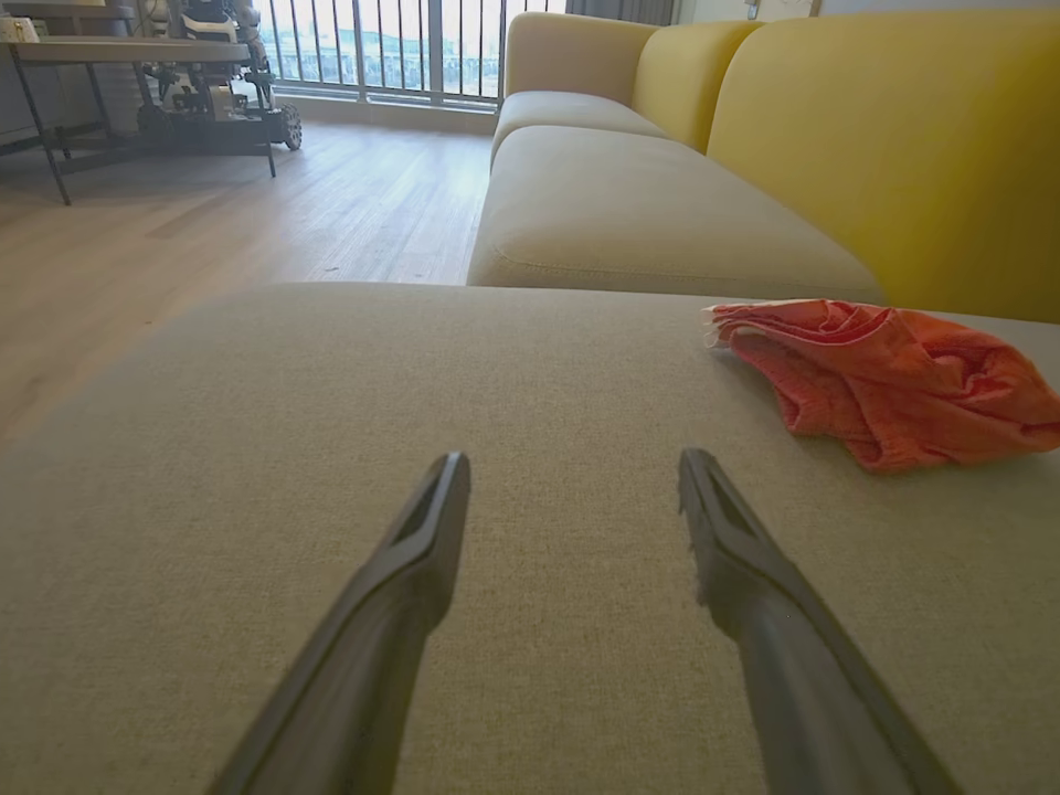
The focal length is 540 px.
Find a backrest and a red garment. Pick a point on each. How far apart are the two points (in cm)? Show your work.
Backrest: at (995, 145), depth ≈ 61.5 cm
Red garment: at (902, 382), depth ≈ 27.8 cm
Difference in the image plane ≈ 42.8 cm
Depth difference = 61.5 − 27.8 = 33.7 cm
Straight-line distance = √(difference in the image plane² + depth difference²) = √(42.8² + 33.7²) = 54.5 cm
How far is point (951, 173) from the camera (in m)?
0.666
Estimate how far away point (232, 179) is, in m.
1.989
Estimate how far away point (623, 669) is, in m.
0.201
